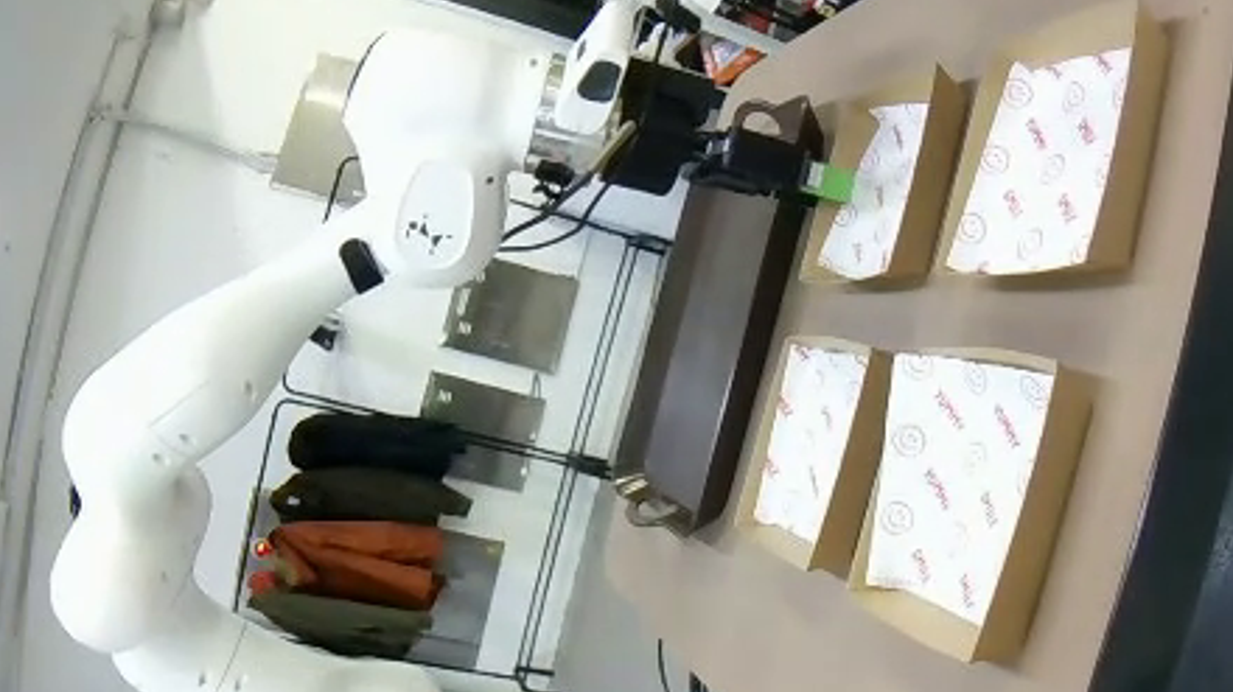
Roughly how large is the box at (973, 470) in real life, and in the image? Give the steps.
Actual span: about 15.5 cm
Edges: (937, 649), (998, 350)
Span in the image = sqrt((998 - 937)^2 + (649 - 350)^2) = 305 px
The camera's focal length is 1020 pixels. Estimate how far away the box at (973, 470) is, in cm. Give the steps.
Distance = focal length * actual span / span in the image = 1020 * 15.5 / 305 = 51.8 cm
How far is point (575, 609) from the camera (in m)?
4.27
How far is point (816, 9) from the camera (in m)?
2.92
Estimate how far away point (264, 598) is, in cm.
366.1
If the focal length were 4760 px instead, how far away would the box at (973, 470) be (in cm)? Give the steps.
Distance = focal length * actual span / span in the image = 4760 * 15.5 / 305 = 241.9 cm
